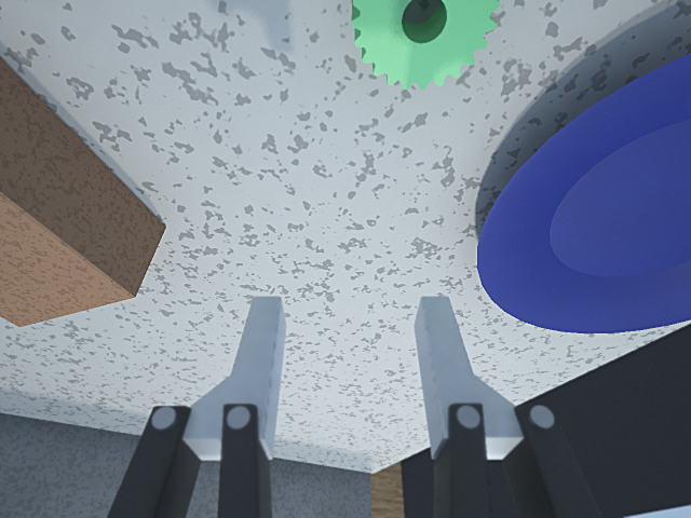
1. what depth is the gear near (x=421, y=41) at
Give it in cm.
Approximately 12.7 cm.
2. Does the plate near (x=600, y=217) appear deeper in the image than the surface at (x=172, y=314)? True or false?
False.
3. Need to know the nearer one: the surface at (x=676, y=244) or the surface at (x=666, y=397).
The surface at (x=676, y=244).
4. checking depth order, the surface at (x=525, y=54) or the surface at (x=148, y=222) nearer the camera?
The surface at (x=525, y=54).
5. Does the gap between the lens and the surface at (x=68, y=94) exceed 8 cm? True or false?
True.
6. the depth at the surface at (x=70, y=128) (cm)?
Approximately 16.8 cm.
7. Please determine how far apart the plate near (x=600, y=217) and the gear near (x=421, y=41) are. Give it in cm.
Approximately 12.8 cm.
